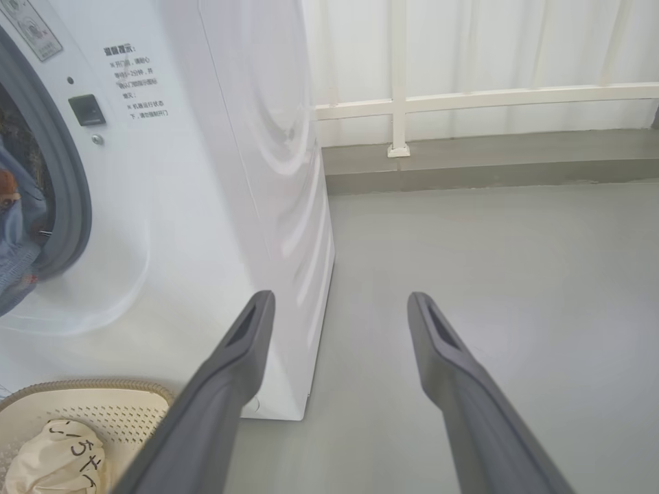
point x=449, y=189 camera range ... 102 cm
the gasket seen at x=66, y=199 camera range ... 31 cm
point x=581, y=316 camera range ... 58 cm
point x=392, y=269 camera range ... 76 cm
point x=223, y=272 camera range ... 31 cm
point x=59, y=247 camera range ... 34 cm
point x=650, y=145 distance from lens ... 95 cm
